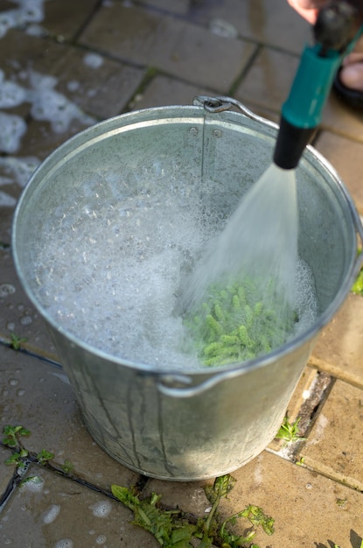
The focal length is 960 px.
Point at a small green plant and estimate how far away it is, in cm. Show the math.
Pixel: (202, 529)
Edge pixels: (113, 494), (272, 527)
Size in the image = sqrt((272 - 113)^2 + (527 - 494)^2) = 162 px
Actual size ≈ 14.8 cm
Distance = focal length * actual size / size in the image = 960 * 14.8 / 162 = 87.7 cm
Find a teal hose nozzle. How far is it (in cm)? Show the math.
Pixel: (304, 105)
Edge pixels: (282, 168), (319, 48)
Size in the image = sqrt((319 - 282)^2 + (168 - 48)^2) = 126 px
Actual size ≈ 9.3 cm
Distance = focal length * actual size / size in the image = 960 * 9.3 / 126 = 70.9 cm
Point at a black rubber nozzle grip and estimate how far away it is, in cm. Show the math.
Pixel: (290, 144)
Edge pixels: (282, 168), (297, 128)
Size in the image = sqrt((297 - 282)^2 + (168 - 128)^2) = 43 px
Actual size ≈ 3.3 cm
Distance = focal length * actual size / size in the image = 960 * 3.3 / 43 = 73.7 cm
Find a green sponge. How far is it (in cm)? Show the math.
Pixel: (239, 322)
Edge pixels: (189, 337), (292, 307)
Size in the image = sqrt((292 - 189)^2 + (337 - 307)^2) = 107 px
Actual size ≈ 9.8 cm
Distance = focal length * actual size / size in the image = 960 * 9.8 / 107 = 87.9 cm
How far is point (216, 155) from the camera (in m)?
0.930
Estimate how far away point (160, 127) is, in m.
0.887
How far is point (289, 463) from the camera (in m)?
0.919
